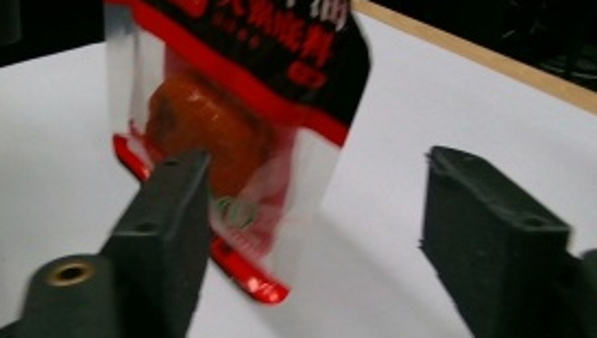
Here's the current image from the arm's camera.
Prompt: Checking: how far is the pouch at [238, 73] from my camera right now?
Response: Approximately 15.1 centimeters.

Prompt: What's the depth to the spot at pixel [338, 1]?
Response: Approximately 12.1 centimeters.

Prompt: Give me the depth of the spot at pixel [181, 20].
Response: Approximately 15.9 centimeters.

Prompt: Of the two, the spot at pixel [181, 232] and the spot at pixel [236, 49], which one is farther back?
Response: The spot at pixel [236, 49].

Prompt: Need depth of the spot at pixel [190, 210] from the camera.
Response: Approximately 8.2 centimeters.

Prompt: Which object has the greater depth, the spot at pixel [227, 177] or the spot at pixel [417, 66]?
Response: The spot at pixel [417, 66].

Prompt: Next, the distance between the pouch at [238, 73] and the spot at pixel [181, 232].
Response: Approximately 8.5 centimeters.

